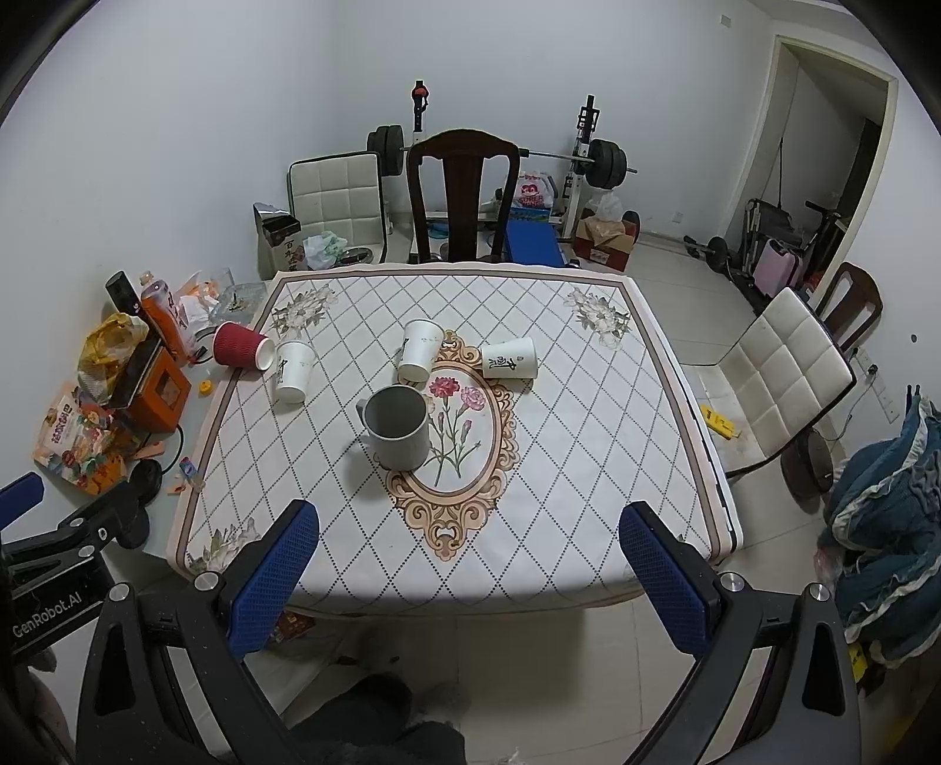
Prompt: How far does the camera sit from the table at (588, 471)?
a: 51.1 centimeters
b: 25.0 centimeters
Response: a

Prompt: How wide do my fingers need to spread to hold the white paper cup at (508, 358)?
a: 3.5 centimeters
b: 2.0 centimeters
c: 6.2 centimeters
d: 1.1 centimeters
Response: c

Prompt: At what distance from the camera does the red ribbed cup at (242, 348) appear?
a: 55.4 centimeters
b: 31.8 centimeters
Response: a

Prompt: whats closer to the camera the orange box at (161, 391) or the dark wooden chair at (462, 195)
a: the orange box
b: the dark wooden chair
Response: a

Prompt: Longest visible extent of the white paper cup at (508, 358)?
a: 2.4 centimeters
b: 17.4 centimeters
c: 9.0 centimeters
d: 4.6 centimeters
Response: c

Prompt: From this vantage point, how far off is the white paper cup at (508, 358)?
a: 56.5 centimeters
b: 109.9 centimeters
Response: a

